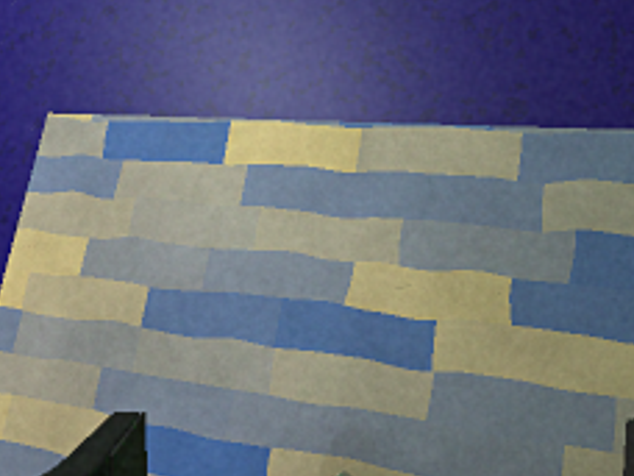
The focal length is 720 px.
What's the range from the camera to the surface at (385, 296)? Maybe 287 millimeters.
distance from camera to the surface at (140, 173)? 341 millimeters.
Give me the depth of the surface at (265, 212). The depth is 314 millimeters.
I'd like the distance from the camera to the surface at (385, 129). The camera is 306 millimeters from the surface at (385, 129).
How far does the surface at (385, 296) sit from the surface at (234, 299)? That's roughly 65 millimeters.
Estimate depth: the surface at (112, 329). Around 323 millimeters.
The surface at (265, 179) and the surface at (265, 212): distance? 15 millimeters
